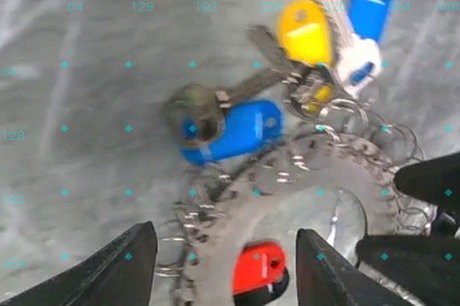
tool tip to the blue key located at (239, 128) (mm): 73
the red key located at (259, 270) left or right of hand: right
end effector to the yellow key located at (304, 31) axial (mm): 100
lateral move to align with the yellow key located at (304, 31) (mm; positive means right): 30
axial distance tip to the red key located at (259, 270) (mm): 41
